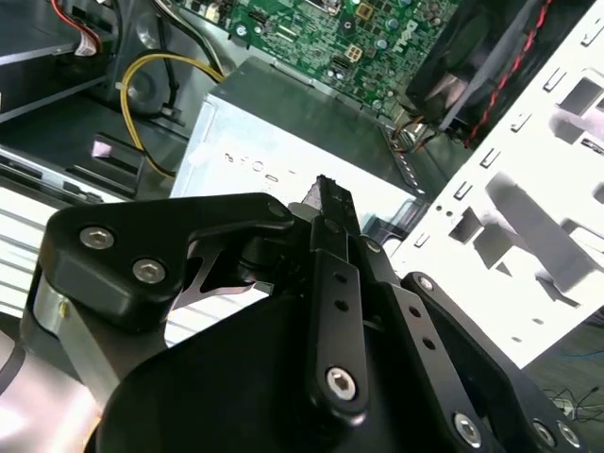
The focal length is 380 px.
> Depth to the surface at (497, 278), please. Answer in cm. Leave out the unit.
45.1
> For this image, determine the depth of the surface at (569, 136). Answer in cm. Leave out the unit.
33.7
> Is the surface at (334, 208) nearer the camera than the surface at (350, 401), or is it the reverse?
surface at (350, 401)
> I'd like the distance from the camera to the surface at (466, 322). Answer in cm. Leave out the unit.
10.9
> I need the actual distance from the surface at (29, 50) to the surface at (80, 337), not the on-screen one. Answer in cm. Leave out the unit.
23.3
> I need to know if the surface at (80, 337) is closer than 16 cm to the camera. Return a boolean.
true
